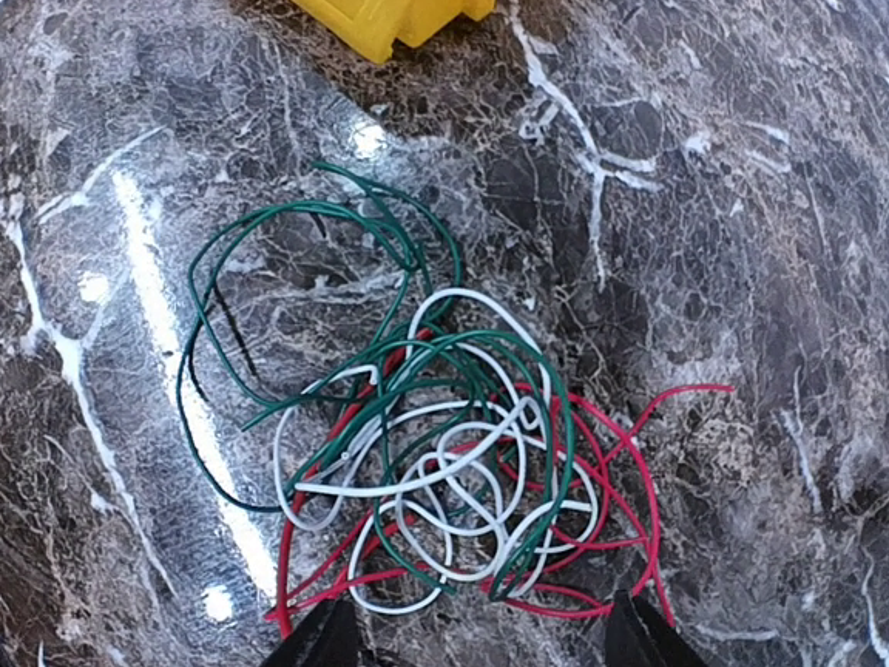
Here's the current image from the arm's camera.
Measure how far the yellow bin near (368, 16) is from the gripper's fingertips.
The Euclidean distance from the gripper fingertips to the yellow bin near (368, 16) is 6.9 in.

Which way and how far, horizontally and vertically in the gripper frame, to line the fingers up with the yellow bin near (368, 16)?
The in-plane displacement from the gripper axis to the yellow bin near (368, 16) amounts to 1.5 in left and 4.9 in up.

